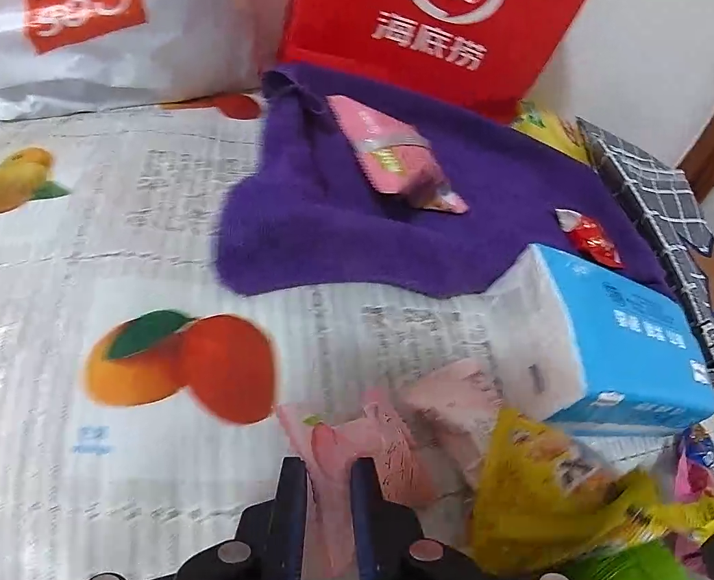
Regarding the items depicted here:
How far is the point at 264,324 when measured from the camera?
18.8 cm

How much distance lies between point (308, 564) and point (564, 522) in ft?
0.298

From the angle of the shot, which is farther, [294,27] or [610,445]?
[294,27]

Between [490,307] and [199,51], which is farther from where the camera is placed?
[199,51]

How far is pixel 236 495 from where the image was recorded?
135 mm

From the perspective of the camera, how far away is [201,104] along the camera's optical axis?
0.993 ft

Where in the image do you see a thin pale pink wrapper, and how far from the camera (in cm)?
(334, 469), 14.4 cm

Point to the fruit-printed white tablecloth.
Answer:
(27, 299)

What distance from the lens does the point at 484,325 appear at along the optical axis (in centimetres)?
23.4

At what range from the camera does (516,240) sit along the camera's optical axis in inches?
11.90

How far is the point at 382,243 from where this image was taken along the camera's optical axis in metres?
0.205

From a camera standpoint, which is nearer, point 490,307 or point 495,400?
point 495,400

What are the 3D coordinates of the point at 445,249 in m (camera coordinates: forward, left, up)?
(0.213, -0.045, 0.022)

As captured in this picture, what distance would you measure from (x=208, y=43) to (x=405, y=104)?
17.4 centimetres

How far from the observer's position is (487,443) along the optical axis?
162mm

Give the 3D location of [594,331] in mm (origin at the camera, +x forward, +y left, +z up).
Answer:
(174, -111, -15)

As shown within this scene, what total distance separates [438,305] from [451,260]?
2.9 centimetres

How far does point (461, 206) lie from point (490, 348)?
0.112 m

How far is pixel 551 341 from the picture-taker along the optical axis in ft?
0.595
